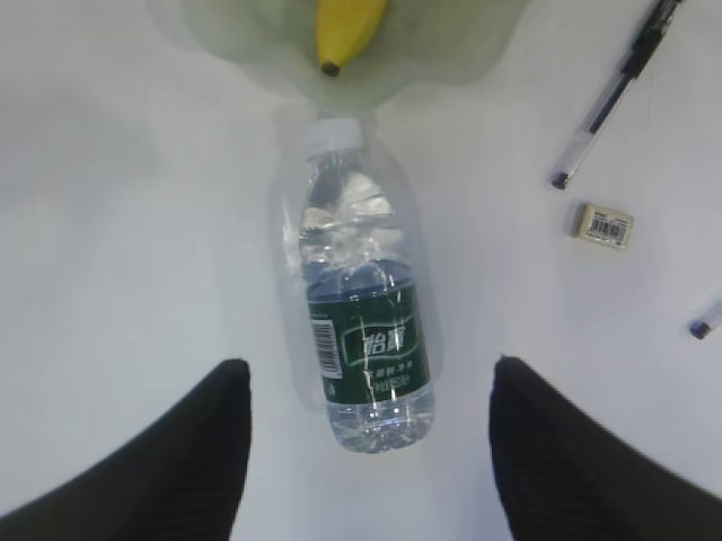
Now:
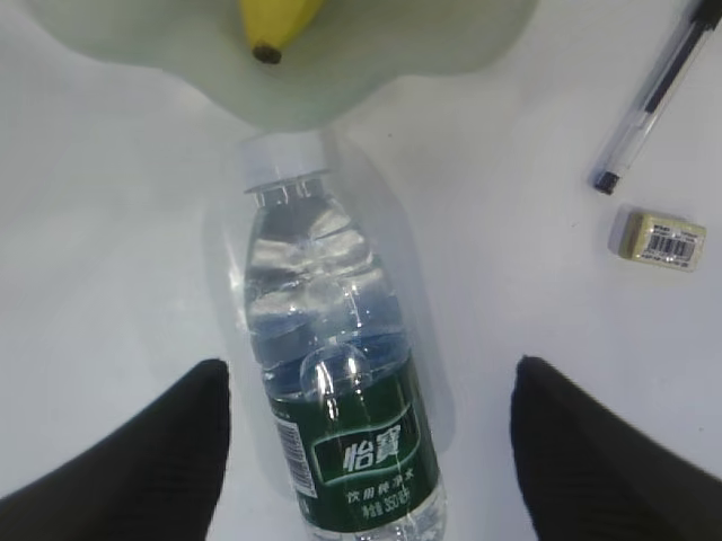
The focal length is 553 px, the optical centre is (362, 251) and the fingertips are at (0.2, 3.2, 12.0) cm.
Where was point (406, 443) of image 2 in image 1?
[409, 341]
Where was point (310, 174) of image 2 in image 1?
[352, 149]
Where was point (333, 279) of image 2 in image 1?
[363, 224]
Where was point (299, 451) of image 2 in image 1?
[331, 342]
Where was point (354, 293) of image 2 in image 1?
[377, 235]
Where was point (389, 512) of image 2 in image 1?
[394, 389]
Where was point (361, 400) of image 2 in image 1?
[379, 303]
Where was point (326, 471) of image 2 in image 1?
[351, 355]
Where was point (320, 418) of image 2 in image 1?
[351, 314]
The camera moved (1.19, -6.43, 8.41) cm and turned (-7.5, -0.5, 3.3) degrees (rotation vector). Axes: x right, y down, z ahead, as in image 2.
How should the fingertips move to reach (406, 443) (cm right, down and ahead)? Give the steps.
Same point in image 1: (409, 341)
Lens distortion: small
Corrected for the turn = (409, 341) rotated by (7.5, 0.5, -3.3) degrees = (416, 265)
Shift in y = 265 − 443 = -178 px
Pixels from centre = 265 − 251 = 14 px
Depth = (focal length × move down − pixels from centre × move ahead) ÷ shift = (553 × (-6.43) − 14 × 8.41) ÷ (-178) = (-3555.79 − 117.74) ÷ (-178) = -3673.53 ÷ (-178) = 20.6 cm
Right of the camera = (x − centre x) × depth ÷ focal length = (406 − 362) × 20.6 ÷ 553 = 1.6 cm
Down from the camera = (y − centre y) × depth ÷ focal length = (443 − 251) × 20.6 ÷ 553 = 7.2 cm
Offset = (right, down, depth) − fingertips = (1.6, 7.2, 20.6) − (0.2, 3.2, 12.0) = (1.4, 4.0, 8.6) cm
Between the fingers? no
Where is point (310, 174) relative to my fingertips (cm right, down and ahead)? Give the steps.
Same point in image 1: (352, 149)
Lens distortion: small
Corrected for the turn = (352, 149) rotated by (7.5, 0.5, -3.3) degrees = (348, 73)
Shift in y = 73 − 174 = -101 px
Pixels from centre = 73 − 251 = -178 px
Depth = (focal length × move down − pixels from centre × move ahead) ÷ shift = (553 × (-6.43) − (-178) × 8.41) ÷ (-101) = (-3555.79 − (-1496.98)) ÷ (-101) = -2058.81 ÷ (-101) = 20.4 cm
Right of the camera = (x − centre x) × depth ÷ focal length = (310 − 362) × 20.4 ÷ 553 = -1.9 cm
Down from the camera = (y − centre y) × depth ÷ focal length = (174 − 251) × 20.4 ÷ 553 = -2.8 cm
Offset = (right, down, depth) − fingertips = (-1.9, -2.8, 20.4) − (0.2, 3.2, 12.0) = (-2.1, -6.0, 8.4) cm
Between the fingers? no
